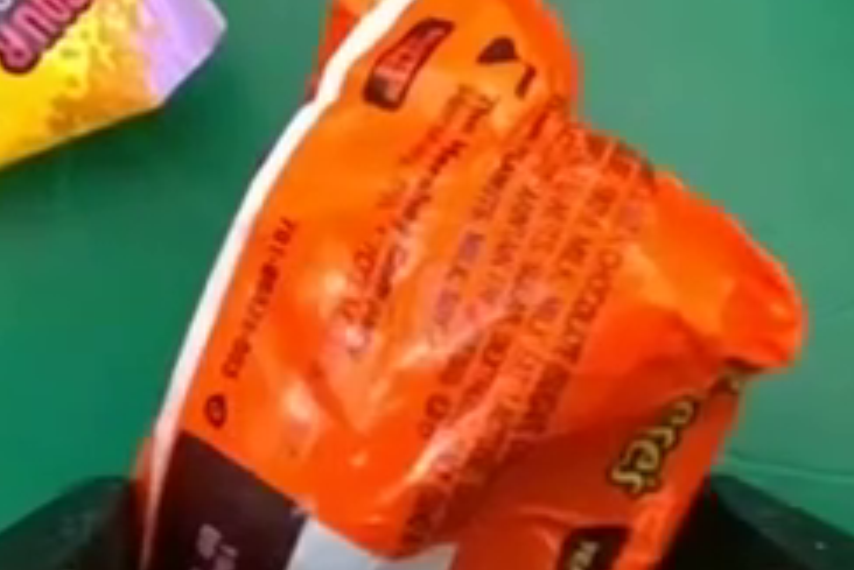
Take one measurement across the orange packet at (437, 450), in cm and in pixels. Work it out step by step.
True size ≈ 4.4 cm
Edges: (189, 329), (658, 558)
Size in the image = √((658 - 189)² + (558 - 329)²) = 522 px
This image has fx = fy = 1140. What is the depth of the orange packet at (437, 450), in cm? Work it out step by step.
Depth = focal length × true size / size in the image = 1140 × 4.4 / 522 = 9.6 cm
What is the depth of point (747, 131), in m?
0.103
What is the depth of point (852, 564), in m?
0.085
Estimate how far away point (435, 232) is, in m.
0.090
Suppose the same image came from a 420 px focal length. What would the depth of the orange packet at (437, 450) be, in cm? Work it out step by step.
Depth = focal length × true size / size in the image = 420 × 4.4 / 522 = 3.5 cm
